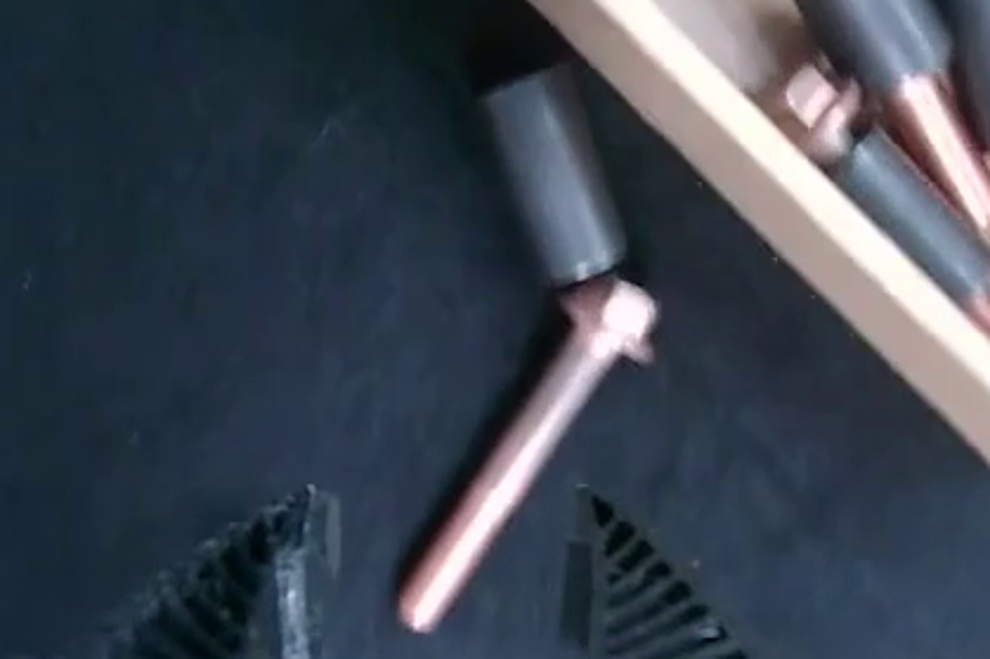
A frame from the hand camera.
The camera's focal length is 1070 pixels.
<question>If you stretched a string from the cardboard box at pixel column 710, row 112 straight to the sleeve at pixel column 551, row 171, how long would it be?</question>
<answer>3.8 centimetres or so.</answer>
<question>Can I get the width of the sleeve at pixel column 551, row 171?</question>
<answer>Just about 1.6 centimetres.</answer>
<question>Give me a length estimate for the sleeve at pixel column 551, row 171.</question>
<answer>I'd say 3.8 centimetres.</answer>
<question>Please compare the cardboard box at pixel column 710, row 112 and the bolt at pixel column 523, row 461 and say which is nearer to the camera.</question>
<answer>The cardboard box is in front.</answer>
